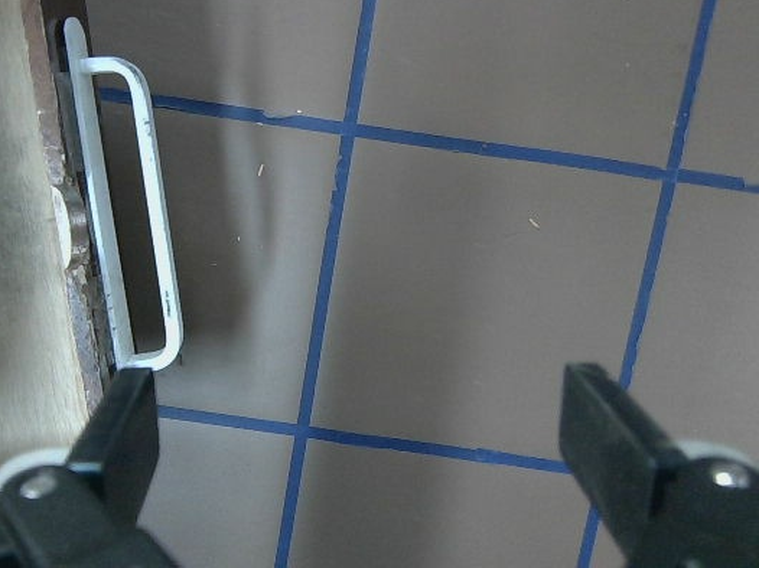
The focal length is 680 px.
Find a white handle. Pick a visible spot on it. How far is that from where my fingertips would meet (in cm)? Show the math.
Where the fingertips would meet: pixel (357, 383), depth ≈ 15.9 cm
White handle: pixel (84, 67), depth ≈ 33.5 cm
Ahead = object depth - fingertip depth = 33.5 - 15.9 = 17.6 cm
Right of the fingertips ≈ -12.3 cm
Down from the fingertips ≈ -11.4 cm
Total distance = sqrt(ahead^2 + right^2 + down^2) = sqrt(17.6^2 + (-12.3)^2 + (-11.4)^2) = 24.3 cm
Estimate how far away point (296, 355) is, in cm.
51.5
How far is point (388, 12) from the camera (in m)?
0.477
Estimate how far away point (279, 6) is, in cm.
47.8
